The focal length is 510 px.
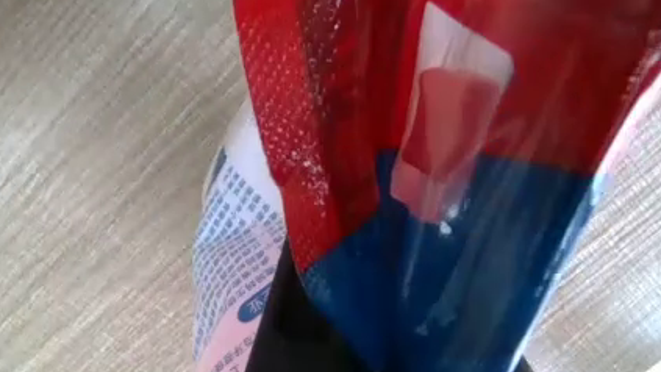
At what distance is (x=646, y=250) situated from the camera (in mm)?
219

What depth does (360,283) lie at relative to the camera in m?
0.072

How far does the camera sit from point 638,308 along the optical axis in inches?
8.97

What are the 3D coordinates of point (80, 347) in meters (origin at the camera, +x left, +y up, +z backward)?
(0.098, -0.063, -0.193)

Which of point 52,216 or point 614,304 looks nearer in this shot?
point 52,216

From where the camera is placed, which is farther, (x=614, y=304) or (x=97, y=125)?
(x=614, y=304)

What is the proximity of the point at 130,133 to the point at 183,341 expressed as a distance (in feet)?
0.276

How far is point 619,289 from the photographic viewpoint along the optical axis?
223 mm

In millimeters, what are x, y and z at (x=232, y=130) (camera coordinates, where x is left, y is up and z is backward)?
(33, 19, -174)

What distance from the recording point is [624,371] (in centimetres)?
23.7

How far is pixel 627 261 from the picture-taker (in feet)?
0.721

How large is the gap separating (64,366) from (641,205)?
241 millimetres

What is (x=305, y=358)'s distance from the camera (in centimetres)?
7.6

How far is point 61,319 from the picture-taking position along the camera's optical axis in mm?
188

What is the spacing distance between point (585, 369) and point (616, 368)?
0.015 meters

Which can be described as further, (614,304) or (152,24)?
(614,304)

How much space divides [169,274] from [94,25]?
9.0 cm

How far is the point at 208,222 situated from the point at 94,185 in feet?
0.164

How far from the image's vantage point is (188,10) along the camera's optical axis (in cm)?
16.5

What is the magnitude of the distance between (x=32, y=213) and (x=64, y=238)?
0.014m

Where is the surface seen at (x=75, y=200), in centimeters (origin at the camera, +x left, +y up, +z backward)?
(9.0, -0.5, -17.7)
